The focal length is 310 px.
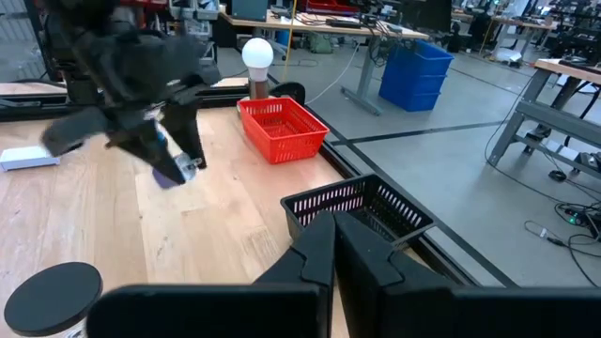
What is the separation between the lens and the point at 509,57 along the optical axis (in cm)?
524.7

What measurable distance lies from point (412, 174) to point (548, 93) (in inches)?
57.44

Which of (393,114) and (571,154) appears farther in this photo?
(393,114)

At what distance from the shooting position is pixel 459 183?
209.1 centimetres

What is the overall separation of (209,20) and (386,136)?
158.8 cm

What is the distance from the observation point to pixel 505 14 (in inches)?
206.06

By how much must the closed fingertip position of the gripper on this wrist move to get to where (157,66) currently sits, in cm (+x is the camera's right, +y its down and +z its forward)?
(-13.4, -10.9, 15.0)

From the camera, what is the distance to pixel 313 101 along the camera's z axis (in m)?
2.978

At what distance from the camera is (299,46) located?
15.039 feet

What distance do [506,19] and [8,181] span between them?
673.8 centimetres

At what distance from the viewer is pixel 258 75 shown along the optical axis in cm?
59.2

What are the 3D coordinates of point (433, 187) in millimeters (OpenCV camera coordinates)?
(871, 102, 2005)

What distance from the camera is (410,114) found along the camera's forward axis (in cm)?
304.4

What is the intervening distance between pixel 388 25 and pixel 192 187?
280.1 centimetres

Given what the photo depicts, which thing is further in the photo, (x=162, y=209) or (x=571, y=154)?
(x=571, y=154)

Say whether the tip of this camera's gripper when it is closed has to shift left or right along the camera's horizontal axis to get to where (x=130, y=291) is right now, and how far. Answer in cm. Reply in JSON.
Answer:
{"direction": "left", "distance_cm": 3.0}

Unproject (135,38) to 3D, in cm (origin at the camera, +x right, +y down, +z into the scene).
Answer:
(-14.5, -11.7, 26.5)

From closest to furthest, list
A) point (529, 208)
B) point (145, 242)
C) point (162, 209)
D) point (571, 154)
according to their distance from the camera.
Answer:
point (145, 242)
point (162, 209)
point (529, 208)
point (571, 154)

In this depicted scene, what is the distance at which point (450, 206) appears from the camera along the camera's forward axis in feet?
6.103

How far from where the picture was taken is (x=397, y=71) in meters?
3.086

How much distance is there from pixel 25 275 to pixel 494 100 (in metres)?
4.452

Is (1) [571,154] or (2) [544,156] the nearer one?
(1) [571,154]

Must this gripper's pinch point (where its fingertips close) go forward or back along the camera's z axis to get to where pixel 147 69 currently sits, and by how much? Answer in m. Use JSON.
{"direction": "forward", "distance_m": 0.153}

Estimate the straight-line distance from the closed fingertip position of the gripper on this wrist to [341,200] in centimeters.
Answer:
29.8

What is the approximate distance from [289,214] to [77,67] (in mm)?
460

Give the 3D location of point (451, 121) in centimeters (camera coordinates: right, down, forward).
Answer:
(148.8, -49.8, 301.3)

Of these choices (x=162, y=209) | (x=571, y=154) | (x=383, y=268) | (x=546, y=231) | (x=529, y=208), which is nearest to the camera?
(x=383, y=268)
